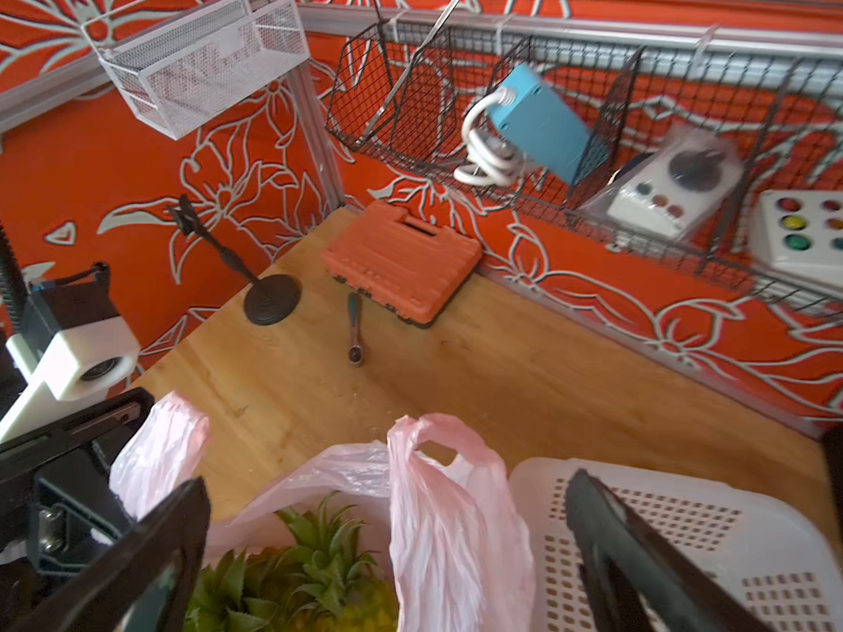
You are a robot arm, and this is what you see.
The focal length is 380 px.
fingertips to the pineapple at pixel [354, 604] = 14 inches
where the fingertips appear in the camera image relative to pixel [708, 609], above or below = above
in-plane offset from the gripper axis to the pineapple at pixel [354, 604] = 1 inch left / 13 inches down
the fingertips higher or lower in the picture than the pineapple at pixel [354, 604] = higher
